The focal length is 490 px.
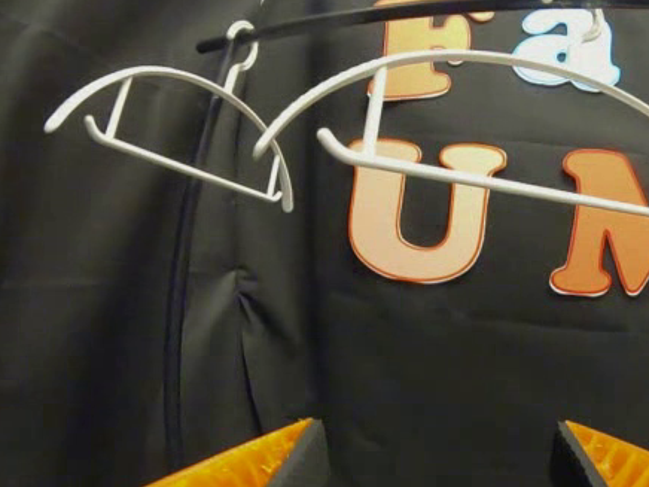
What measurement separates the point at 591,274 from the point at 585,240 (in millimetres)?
77

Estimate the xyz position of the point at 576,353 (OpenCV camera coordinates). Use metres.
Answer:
(0.478, 0.257, 0.813)

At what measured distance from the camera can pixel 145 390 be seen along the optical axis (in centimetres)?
77.5

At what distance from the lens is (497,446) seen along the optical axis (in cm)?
87.1

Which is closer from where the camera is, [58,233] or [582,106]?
[58,233]

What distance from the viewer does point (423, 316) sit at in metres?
0.916

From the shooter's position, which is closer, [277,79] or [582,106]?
[582,106]

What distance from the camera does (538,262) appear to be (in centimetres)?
84.2

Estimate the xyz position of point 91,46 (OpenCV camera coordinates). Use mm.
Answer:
(-361, -304, 583)

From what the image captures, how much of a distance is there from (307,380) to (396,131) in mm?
635

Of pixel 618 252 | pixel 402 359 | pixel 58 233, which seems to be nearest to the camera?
pixel 58 233

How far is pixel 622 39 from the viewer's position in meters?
0.766

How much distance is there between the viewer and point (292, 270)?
1018 mm

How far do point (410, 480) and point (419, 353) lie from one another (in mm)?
357

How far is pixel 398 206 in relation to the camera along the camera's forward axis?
926 mm

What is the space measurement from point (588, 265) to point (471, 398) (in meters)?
0.386

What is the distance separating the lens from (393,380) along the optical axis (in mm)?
936

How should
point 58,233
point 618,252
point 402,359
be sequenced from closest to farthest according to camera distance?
1. point 58,233
2. point 618,252
3. point 402,359

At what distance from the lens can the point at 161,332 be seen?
2.705 ft

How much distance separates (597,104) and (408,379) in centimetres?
74.2

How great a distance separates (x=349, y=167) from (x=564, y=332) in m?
0.575

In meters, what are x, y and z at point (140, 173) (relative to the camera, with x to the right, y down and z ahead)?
(-0.316, -0.124, 0.757)
